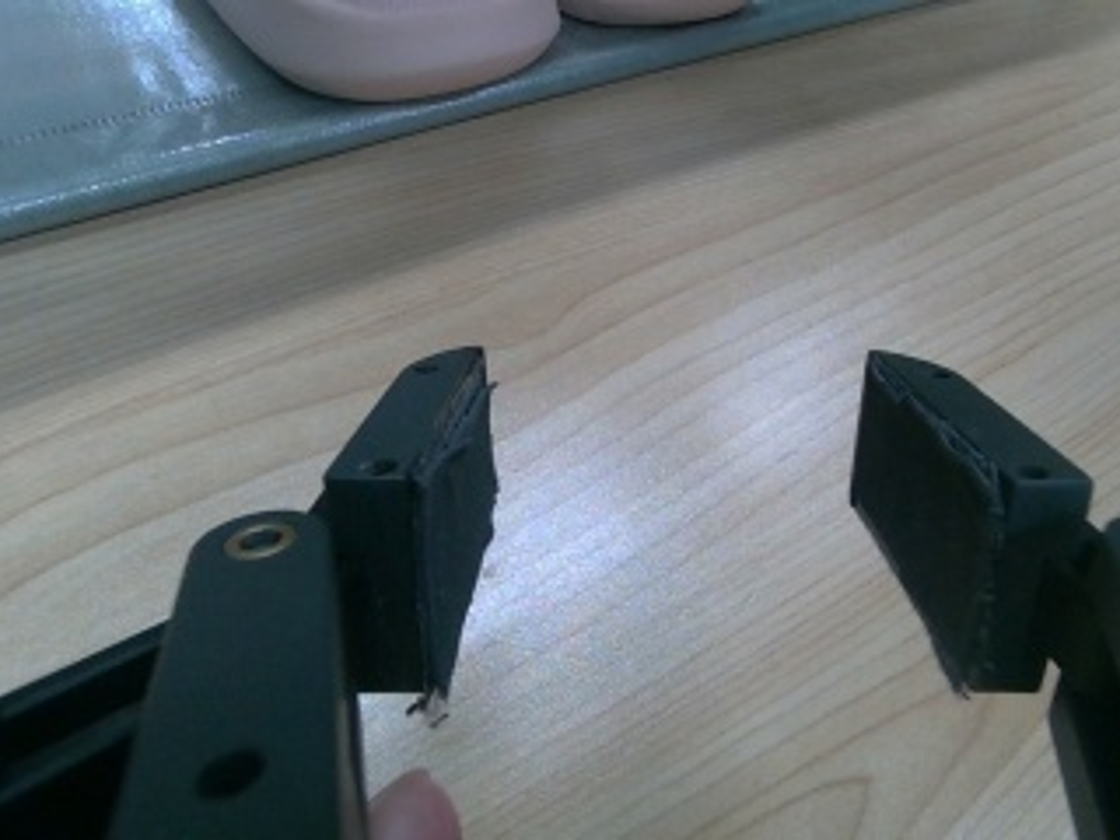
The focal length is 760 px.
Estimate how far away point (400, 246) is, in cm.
19.4
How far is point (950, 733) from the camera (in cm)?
15.8
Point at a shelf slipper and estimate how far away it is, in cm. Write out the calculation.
Pixel: (372, 50)
Opposite edges: (253, 50), (544, 50)
Size in pixels = 544 − 253 = 291 px
Real size ≈ 7.6 cm
Depth = focal length × real size ÷ size in pixels = 760 × 7.6 ÷ 291 = 19.8 cm
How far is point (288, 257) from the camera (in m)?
0.19
